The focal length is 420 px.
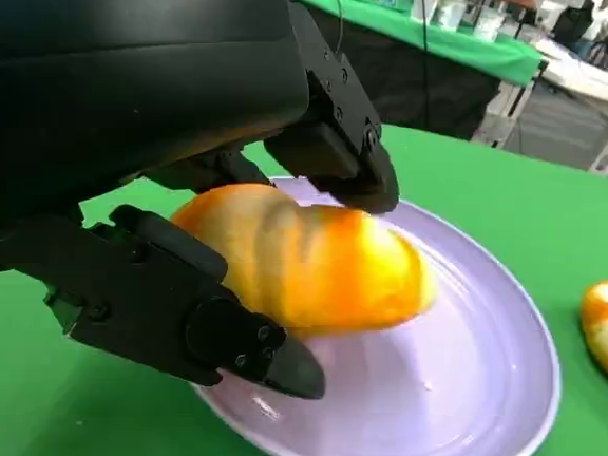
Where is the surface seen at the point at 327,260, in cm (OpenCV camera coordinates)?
(0.8, 1.1, 13.8)

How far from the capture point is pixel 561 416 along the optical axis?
195mm

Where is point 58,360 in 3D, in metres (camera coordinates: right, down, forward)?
(-0.096, 0.052, 0.164)

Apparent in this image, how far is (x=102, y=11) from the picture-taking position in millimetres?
59

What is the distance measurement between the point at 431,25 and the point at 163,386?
36.14 inches

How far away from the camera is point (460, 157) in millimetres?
471

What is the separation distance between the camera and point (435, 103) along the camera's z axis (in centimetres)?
94.0

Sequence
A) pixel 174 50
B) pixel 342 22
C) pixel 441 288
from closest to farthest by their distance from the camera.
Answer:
1. pixel 174 50
2. pixel 441 288
3. pixel 342 22

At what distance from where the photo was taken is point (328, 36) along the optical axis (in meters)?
0.858

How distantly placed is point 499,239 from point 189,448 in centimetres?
27.7

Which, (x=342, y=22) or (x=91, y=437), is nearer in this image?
(x=91, y=437)

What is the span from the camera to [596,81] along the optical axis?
3.529 ft

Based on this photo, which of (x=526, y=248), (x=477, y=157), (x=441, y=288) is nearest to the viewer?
(x=441, y=288)

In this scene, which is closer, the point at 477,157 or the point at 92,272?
the point at 92,272

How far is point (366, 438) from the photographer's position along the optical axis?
0.532 feet

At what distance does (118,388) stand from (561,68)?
1.279m

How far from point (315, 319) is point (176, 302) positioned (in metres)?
0.057

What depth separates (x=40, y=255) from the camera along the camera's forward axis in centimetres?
7.3

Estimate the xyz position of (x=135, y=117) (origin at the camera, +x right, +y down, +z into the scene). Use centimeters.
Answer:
(-2.5, -1.6, 6.2)

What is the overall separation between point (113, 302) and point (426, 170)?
1.226 ft

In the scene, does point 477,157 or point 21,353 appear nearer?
point 21,353

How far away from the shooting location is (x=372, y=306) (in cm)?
14.2

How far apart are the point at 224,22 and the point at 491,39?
3.280 feet
